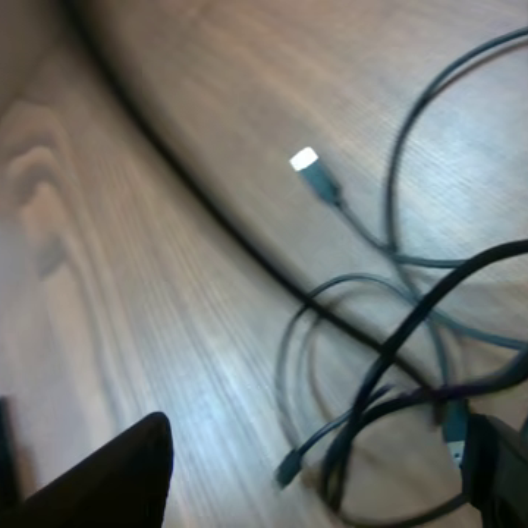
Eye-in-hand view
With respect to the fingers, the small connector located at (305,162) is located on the left.
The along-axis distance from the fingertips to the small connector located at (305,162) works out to 22.5 cm.
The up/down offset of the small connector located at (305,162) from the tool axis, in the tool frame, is 0.5 cm up.
